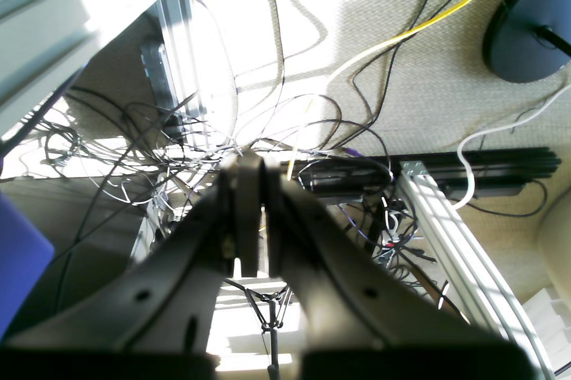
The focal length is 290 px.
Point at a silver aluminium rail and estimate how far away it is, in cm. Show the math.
Pixel: (453, 237)
Edge pixels: (453, 287), (492, 262)
Size in the image = sqrt((492 - 453)^2 + (287 - 262)^2) = 46 px
Actual size: about 8.8 cm
Distance from the camera = focal length * actual size / size in the image = 290 * 8.8 / 46 = 55.5 cm
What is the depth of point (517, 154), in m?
0.73
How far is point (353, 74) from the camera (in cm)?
59.8
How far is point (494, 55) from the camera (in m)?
0.55
